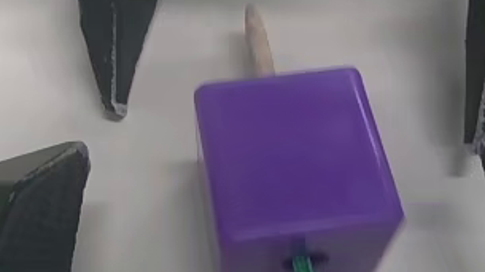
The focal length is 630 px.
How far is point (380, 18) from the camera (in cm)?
15.1
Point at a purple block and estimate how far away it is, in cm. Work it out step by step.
Pixel: (298, 174)
Edge pixels: (287, 74), (311, 254)
Span in pixels = sqrt((311 - 287)**2 + (254 - 74)**2) = 182 px
Real span ~ 3.0 cm
Distance = focal length * real span / span in pixels = 630 * 3.0 / 182 = 10.4 cm
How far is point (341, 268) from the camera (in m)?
0.10
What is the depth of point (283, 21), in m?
0.15
